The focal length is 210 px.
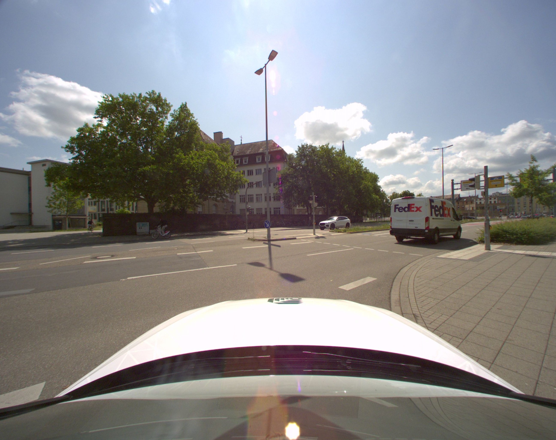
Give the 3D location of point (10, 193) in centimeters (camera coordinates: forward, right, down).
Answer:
(3845, -5015, -470)

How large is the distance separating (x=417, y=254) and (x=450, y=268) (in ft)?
7.81

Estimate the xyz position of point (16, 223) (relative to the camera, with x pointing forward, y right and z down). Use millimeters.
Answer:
(39124, -49836, 945)

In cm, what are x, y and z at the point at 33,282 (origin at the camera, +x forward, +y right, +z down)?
(507, -606, 153)

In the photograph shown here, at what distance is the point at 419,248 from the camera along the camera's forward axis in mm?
9748

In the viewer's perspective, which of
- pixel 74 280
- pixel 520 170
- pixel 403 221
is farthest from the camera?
pixel 520 170

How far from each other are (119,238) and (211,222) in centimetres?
1063

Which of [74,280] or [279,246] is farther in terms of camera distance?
[279,246]

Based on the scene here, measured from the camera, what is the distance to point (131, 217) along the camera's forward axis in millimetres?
22519

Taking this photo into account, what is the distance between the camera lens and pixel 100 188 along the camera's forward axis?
2376 centimetres

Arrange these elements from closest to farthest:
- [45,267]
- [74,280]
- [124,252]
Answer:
1. [74,280]
2. [45,267]
3. [124,252]

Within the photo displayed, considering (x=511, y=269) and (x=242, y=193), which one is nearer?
(x=511, y=269)

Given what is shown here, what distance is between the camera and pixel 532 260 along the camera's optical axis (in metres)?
6.43

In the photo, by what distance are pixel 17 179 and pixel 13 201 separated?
4117mm

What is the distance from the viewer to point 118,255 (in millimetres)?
8539

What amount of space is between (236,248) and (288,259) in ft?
11.3

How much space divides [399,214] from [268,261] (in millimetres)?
8162

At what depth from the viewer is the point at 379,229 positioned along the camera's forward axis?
20.8 m

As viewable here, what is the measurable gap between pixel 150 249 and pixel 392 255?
10893 mm

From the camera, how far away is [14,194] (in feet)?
128

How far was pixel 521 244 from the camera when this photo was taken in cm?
982

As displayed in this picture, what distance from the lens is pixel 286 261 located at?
23.8 ft

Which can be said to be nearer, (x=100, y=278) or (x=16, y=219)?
(x=100, y=278)
